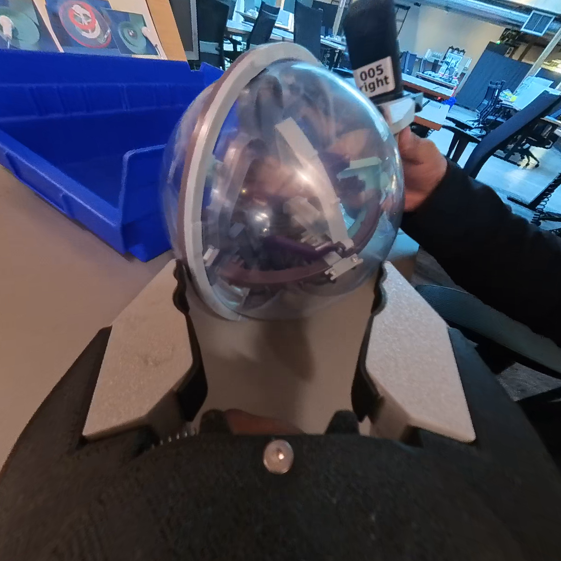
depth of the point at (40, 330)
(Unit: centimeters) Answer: 17.0 cm
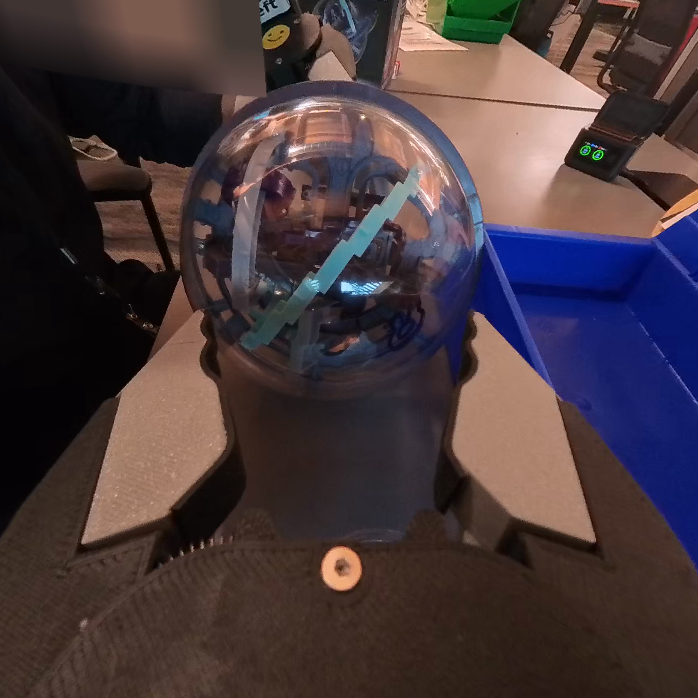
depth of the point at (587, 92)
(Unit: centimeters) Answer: 76.9 cm
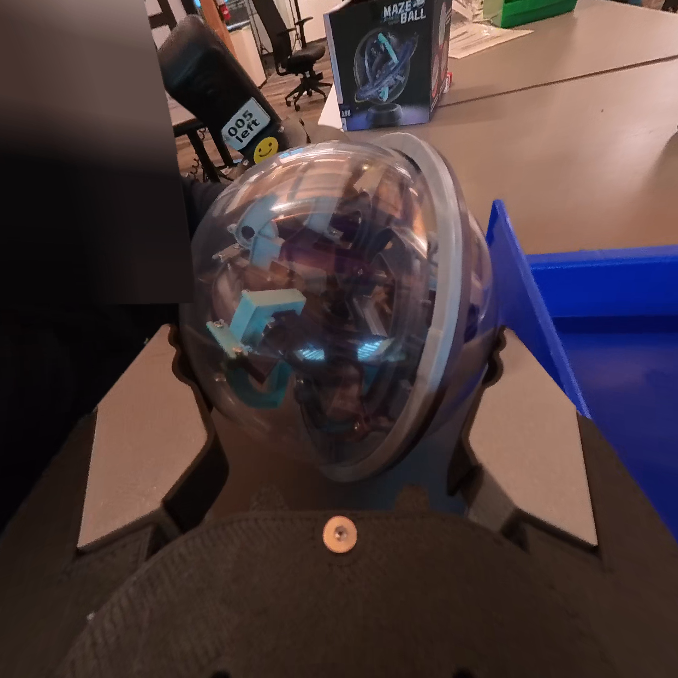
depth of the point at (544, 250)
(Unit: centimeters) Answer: 27.3 cm
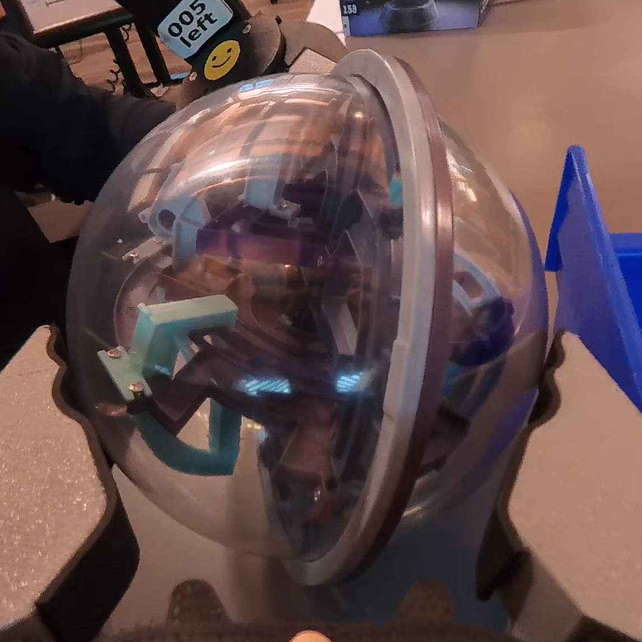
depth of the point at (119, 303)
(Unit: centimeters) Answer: 11.4 cm
